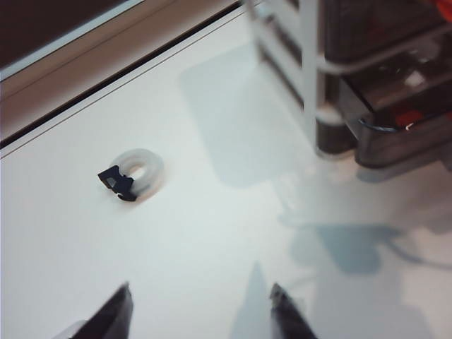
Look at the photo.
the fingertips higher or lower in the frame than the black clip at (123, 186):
lower
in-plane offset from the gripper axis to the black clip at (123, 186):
left by 0.093 m and down by 0.077 m
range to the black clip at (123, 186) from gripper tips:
0.222 m
